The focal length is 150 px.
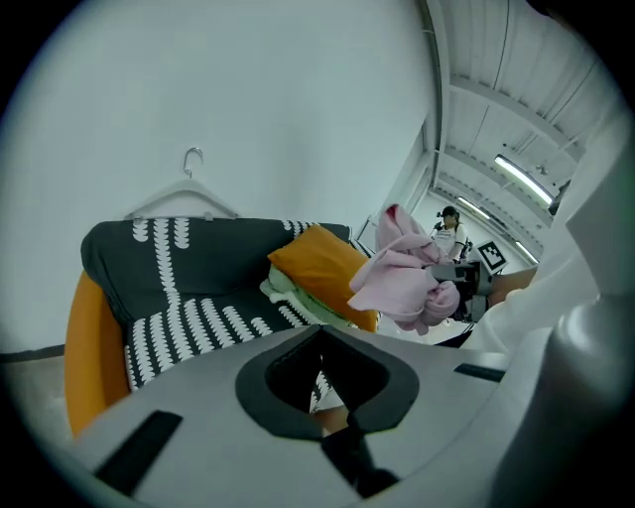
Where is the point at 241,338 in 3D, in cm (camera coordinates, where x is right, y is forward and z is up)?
(-26.0, 43.3, -29.3)

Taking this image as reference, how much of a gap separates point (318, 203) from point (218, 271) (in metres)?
0.639

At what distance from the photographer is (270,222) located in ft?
2.183

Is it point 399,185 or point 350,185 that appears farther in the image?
point 399,185

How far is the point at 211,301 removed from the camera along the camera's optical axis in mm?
507

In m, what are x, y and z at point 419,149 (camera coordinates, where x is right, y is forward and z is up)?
(1.727, 2.002, 1.777)

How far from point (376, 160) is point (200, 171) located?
1145mm

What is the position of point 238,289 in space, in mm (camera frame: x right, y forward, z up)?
(-351, 602, -162)

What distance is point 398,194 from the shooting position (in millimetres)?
2511

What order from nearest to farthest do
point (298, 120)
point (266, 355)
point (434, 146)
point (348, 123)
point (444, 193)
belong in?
point (266, 355)
point (298, 120)
point (348, 123)
point (434, 146)
point (444, 193)

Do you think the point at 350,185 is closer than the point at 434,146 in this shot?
Yes

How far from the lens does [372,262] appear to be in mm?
265

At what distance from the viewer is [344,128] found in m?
0.637

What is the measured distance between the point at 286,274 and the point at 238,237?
246mm

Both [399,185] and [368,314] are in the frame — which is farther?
[399,185]

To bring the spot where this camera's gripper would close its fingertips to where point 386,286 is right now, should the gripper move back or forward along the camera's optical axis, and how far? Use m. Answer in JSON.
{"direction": "forward", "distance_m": 0.130}

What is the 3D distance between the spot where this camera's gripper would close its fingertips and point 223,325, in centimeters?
52.0

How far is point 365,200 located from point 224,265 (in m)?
1.227

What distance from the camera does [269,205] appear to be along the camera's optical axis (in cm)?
63.6

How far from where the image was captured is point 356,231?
1.574m

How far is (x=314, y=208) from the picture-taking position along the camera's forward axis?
0.868 m

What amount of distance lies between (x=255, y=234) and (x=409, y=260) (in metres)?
0.567

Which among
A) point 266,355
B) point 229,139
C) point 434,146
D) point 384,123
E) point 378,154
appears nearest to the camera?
point 266,355

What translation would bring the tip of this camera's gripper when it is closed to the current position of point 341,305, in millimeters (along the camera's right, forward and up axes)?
(83, 463, -157)

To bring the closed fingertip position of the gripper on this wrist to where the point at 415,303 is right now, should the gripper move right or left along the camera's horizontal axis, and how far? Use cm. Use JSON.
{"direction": "right", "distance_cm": 14.9}

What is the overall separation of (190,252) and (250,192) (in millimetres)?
311

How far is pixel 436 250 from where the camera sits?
238 millimetres
